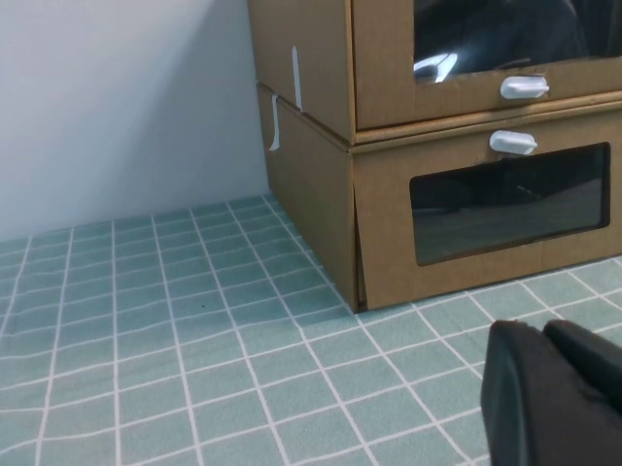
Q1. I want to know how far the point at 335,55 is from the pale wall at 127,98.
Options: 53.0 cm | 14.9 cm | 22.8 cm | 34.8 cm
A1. 34.8 cm

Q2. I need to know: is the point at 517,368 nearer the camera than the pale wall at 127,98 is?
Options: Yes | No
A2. Yes

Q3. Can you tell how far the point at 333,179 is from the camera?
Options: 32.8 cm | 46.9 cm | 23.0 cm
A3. 46.9 cm

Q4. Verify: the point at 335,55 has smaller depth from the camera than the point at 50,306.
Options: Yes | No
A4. Yes

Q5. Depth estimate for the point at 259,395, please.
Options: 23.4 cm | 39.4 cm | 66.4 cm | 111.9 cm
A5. 39.4 cm

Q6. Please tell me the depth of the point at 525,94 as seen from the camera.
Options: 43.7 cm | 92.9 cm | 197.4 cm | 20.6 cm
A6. 43.7 cm

